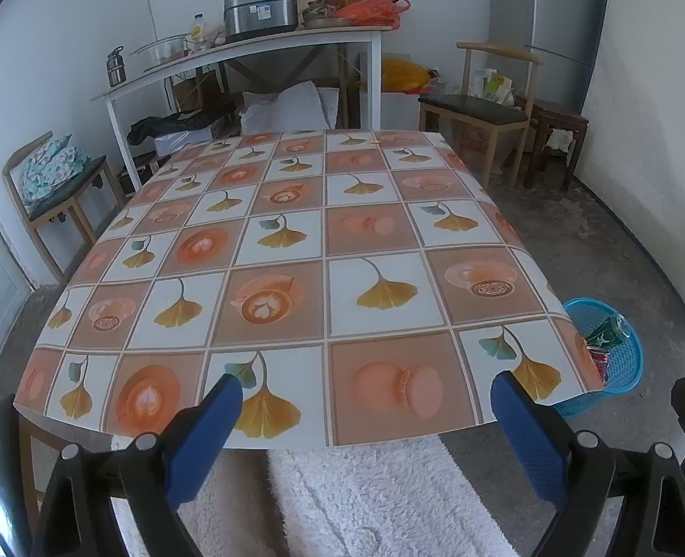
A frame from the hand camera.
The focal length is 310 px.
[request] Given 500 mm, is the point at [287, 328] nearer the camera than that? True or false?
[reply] true
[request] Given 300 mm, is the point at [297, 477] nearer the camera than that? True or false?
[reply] true
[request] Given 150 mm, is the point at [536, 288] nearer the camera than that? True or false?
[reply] false
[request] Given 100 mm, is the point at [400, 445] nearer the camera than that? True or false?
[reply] false
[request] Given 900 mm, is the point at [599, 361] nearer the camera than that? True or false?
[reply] true
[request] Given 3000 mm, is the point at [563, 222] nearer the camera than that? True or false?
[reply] true
